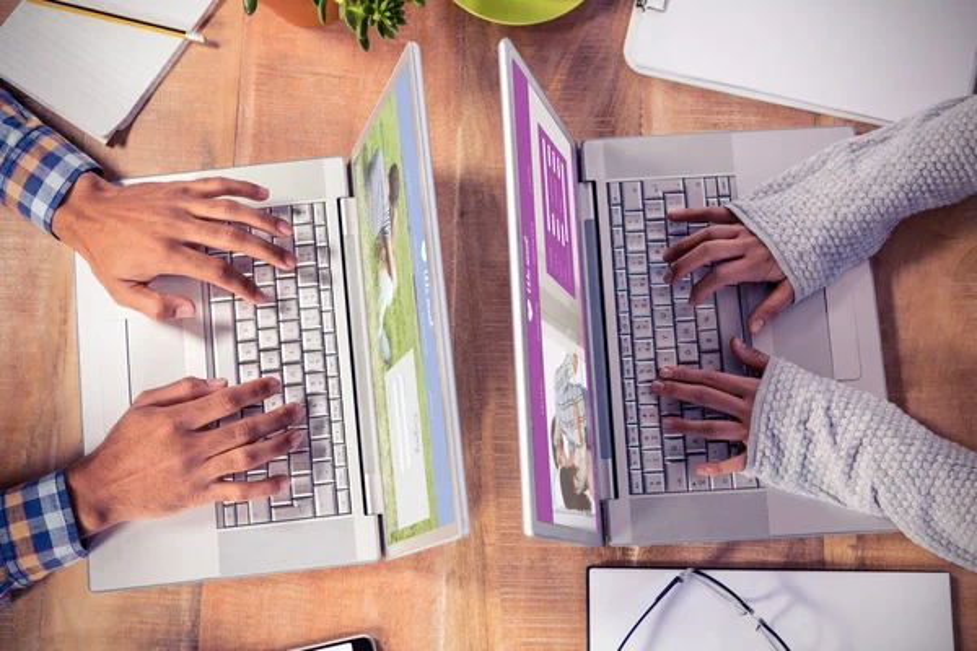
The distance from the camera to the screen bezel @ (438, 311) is 90.7 cm.
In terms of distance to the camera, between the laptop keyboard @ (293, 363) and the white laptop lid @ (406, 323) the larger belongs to the laptop keyboard.
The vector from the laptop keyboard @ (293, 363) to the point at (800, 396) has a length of 42.5 cm.
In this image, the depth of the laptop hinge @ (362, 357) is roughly 111.6 cm.
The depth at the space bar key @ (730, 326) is 113.9 cm.
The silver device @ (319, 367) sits 111.8 cm from the camera.
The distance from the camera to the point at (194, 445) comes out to 110.5 cm.
